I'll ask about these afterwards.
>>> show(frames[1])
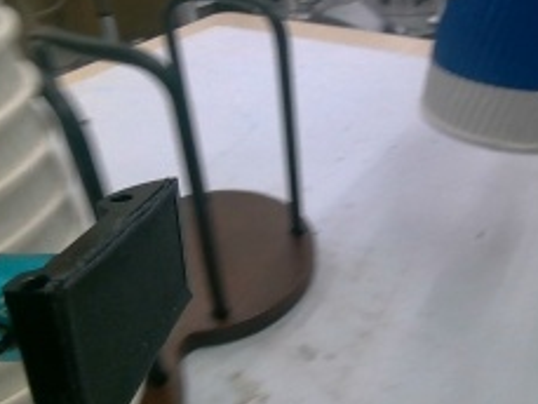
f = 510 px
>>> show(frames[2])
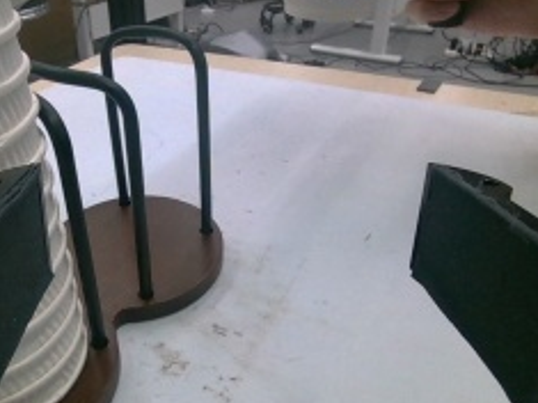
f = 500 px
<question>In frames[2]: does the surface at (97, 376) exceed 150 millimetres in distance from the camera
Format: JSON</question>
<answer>{"result": true}</answer>
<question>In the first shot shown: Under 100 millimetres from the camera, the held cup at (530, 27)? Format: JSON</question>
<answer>{"result": false}</answer>
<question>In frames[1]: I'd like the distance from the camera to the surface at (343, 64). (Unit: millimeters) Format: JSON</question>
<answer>{"result_mm": 508}</answer>
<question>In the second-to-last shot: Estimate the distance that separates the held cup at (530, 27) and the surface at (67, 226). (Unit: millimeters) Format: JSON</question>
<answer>{"result_mm": 158}</answer>
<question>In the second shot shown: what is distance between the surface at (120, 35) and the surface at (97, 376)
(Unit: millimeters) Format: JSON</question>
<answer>{"result_mm": 180}</answer>
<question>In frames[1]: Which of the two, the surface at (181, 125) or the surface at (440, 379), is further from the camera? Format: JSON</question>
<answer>{"result": "surface at (440, 379)"}</answer>
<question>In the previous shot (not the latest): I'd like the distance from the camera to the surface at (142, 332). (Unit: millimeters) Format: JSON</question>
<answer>{"result_mm": 82}</answer>
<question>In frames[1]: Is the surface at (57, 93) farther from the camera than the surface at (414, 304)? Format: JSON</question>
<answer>{"result": false}</answer>
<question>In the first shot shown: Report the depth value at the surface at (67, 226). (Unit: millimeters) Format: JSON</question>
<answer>{"result_mm": 155}</answer>
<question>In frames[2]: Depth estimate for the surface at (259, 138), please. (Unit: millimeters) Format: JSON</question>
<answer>{"result_mm": 451}</answer>
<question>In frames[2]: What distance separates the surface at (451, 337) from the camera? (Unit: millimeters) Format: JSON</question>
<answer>{"result_mm": 267}</answer>
